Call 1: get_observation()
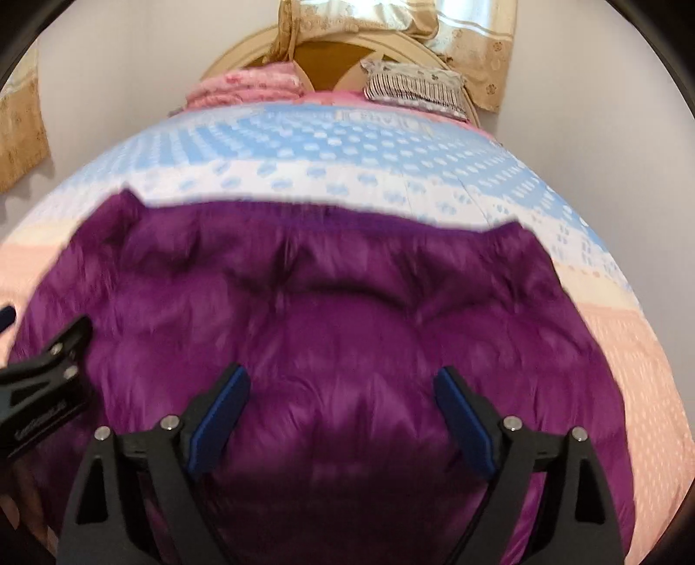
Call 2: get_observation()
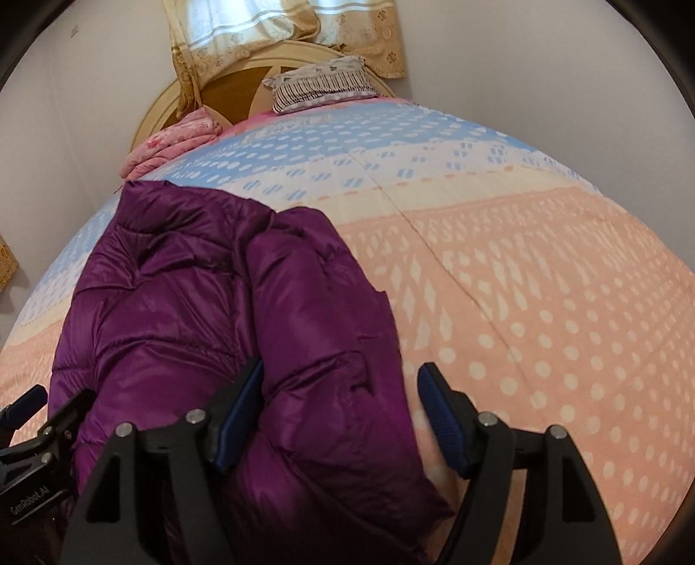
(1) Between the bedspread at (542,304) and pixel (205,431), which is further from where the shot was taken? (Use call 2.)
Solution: the bedspread at (542,304)
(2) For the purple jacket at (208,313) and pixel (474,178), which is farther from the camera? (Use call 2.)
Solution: pixel (474,178)
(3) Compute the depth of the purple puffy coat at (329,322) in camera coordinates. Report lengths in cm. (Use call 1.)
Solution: roughly 12.9 centimetres
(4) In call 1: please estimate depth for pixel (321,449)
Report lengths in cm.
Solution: roughly 8.7 centimetres
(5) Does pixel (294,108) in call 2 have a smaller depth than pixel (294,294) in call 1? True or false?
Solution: false
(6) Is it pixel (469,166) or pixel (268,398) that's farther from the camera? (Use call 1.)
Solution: pixel (469,166)
